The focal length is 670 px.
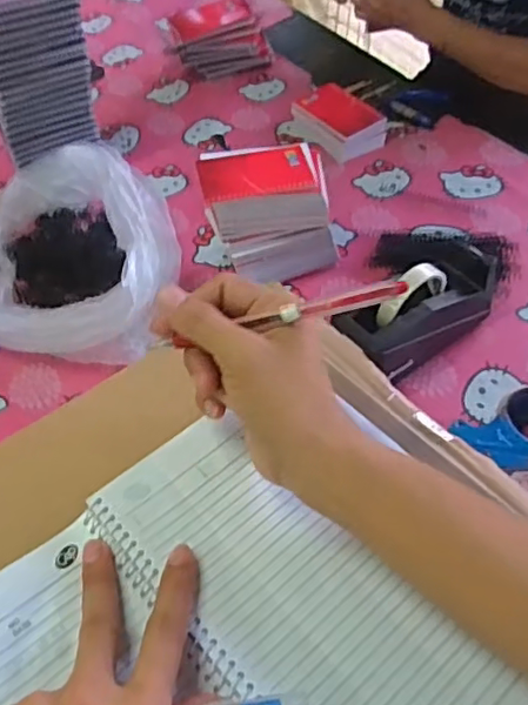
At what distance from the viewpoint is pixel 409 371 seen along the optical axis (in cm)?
79.6

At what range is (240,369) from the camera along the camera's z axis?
31.0cm

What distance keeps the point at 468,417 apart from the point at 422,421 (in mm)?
400

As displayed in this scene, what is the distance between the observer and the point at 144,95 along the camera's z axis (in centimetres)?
126.1

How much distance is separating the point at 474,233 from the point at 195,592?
2.552 ft

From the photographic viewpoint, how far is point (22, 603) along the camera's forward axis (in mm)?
320

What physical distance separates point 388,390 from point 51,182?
0.73 meters

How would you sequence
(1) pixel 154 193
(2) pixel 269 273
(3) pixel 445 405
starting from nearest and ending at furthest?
1. (3) pixel 445 405
2. (2) pixel 269 273
3. (1) pixel 154 193

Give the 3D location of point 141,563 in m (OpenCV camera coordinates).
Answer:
(-0.062, 0.106, 0.331)

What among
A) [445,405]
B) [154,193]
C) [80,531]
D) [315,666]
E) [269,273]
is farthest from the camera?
[154,193]

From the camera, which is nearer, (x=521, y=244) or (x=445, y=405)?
(x=445, y=405)

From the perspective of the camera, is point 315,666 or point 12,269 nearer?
point 315,666

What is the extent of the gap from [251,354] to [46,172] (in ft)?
2.53

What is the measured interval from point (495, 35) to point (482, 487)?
1078 millimetres

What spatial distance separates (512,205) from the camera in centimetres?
102.2

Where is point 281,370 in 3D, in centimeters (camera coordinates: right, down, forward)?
(0.7, 0.8, 30.9)

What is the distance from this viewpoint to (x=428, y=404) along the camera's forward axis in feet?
2.58

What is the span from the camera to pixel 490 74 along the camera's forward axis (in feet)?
4.03

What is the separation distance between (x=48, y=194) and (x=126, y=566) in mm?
775

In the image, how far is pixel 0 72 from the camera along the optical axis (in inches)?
35.66

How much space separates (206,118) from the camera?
46.82 inches

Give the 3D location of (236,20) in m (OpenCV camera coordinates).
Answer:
(-0.054, -0.634, 1.286)

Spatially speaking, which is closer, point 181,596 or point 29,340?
point 181,596
